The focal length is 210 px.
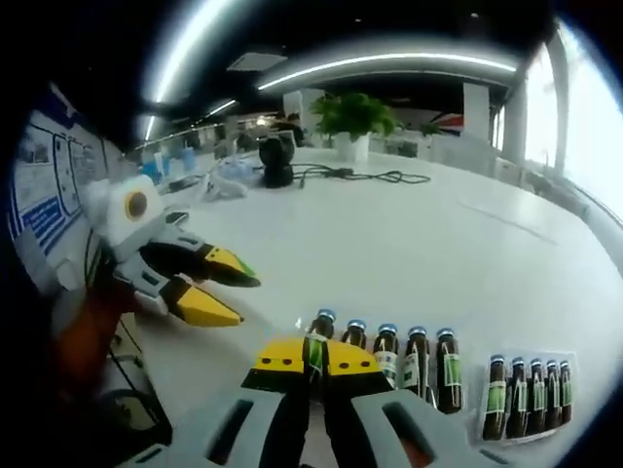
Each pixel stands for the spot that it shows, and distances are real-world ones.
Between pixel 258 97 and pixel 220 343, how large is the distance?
609.9cm

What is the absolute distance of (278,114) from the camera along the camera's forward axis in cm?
479.8

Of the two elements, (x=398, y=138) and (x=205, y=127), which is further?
(x=205, y=127)

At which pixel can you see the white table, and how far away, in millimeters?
(389, 253), 252 millimeters

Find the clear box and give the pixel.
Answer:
[531,395]

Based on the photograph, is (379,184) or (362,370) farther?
(379,184)

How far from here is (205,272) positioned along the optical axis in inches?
6.56

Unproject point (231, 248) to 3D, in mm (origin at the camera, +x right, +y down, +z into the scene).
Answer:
(-131, 13, 278)

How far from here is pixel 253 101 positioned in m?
4.52

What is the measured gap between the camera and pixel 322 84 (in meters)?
4.27

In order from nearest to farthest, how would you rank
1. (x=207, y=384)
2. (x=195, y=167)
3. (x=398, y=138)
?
(x=207, y=384) < (x=195, y=167) < (x=398, y=138)

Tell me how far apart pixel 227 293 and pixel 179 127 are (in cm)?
626.5

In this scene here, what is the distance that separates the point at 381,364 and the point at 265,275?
0.519 ft

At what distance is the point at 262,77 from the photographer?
3.75 metres

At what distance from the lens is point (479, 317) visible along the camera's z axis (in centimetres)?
14.8

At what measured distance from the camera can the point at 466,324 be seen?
145 millimetres

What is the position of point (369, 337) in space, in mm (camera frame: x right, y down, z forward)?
(39, 81, 152)

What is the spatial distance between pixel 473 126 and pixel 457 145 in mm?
3739

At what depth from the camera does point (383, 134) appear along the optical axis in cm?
76.6
